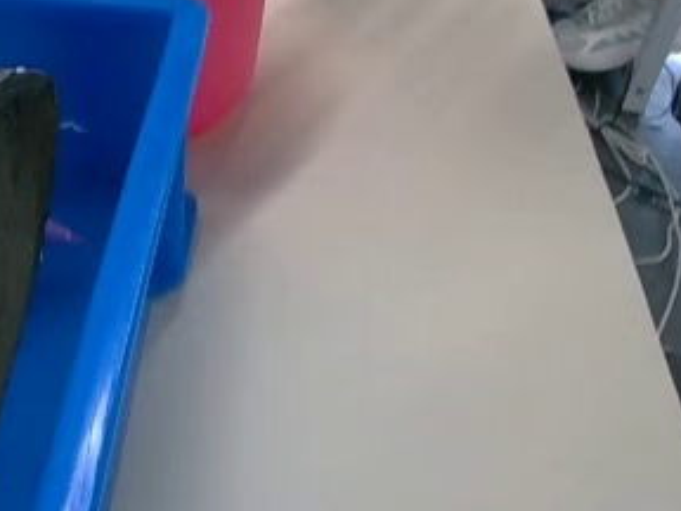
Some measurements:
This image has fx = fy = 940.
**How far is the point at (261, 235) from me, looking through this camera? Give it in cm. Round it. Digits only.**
31

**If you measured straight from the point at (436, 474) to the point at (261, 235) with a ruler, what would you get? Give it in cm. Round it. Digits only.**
10

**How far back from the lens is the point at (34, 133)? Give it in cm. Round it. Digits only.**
9

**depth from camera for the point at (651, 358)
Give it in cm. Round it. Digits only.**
30

